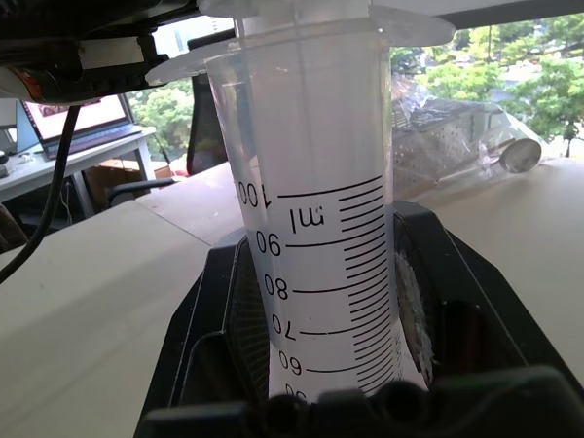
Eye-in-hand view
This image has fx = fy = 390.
The image puts the point at (83, 18) at a depth of 90 mm.
The distance from the camera to the point at (309, 365) is 89 mm.
The point at (226, 113) is at a depth of 76 mm.
The camera is separated from the point at (280, 55) by 67 mm.
In camera coordinates, the point at (502, 299) has a depth of 65 mm.
The point at (216, 261) is at a depth of 80 mm.
